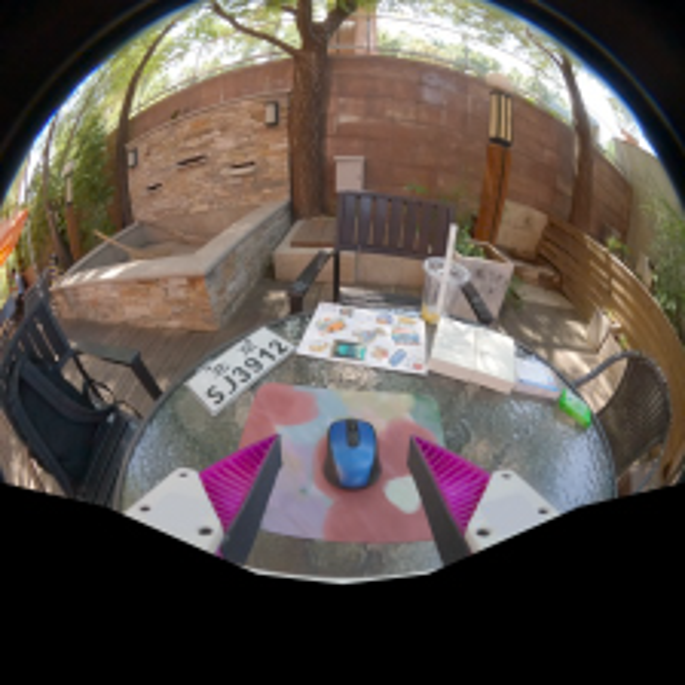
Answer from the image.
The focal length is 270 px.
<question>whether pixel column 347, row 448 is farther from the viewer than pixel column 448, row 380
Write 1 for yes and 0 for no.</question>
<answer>0</answer>
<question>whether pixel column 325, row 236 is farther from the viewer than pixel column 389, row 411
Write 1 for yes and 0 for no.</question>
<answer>1</answer>
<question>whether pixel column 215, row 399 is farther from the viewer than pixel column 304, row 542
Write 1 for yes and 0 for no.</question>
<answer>1</answer>
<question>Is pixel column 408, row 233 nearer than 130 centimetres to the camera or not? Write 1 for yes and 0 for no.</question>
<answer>1</answer>
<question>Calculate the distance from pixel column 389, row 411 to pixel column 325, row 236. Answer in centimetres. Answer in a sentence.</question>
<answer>Taking depth into account, pixel column 389, row 411 and pixel column 325, row 236 are 205.8 centimetres apart.</answer>
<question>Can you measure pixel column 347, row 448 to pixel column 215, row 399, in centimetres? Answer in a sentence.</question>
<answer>The Euclidean distance from pixel column 347, row 448 to pixel column 215, row 399 measures 20.5 centimetres.</answer>
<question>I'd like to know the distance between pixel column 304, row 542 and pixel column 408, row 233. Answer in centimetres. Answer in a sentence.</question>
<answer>Measured point to point, pixel column 304, row 542 and pixel column 408, row 233 are 105.3 centimetres apart.</answer>
